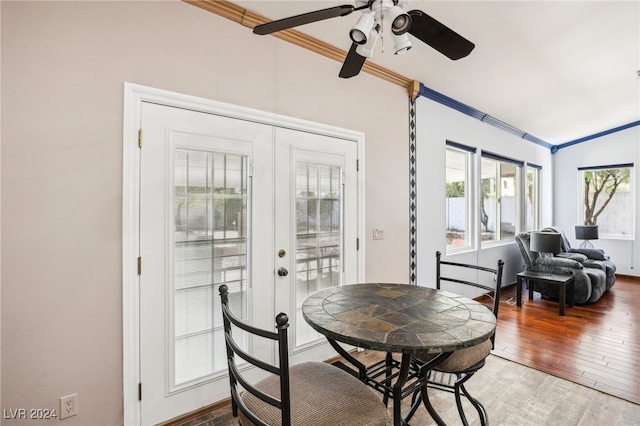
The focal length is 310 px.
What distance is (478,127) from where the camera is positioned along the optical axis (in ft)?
14.7

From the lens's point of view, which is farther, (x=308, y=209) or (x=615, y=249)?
(x=615, y=249)

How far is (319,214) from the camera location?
2.62 m

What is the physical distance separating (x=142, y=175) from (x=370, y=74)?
2270 millimetres

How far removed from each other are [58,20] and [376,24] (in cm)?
163

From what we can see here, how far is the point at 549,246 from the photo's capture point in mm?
4105

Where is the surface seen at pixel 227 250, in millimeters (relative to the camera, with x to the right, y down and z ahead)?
(-639, 259, 2141)

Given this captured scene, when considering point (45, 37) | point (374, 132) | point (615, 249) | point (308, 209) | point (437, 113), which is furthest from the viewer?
point (615, 249)

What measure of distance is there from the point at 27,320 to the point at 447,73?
12.7 feet

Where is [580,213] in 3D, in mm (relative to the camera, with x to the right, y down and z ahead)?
(5533, 11, 6578)

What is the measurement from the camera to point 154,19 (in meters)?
1.87

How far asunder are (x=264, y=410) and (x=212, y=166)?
147 cm

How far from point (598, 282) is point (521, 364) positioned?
271 cm

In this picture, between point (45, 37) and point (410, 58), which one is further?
point (410, 58)

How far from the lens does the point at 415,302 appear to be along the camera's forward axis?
1.70 m

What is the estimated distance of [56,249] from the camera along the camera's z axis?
1.59 meters

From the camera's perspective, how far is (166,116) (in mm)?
1905

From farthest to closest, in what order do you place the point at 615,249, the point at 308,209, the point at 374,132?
the point at 615,249 > the point at 374,132 > the point at 308,209

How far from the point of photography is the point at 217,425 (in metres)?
1.91

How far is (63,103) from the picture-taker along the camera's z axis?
5.27 ft

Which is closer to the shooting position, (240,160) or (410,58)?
(240,160)

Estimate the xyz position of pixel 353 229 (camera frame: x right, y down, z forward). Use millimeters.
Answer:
(308, 152, 2844)

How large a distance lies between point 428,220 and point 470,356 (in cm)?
214
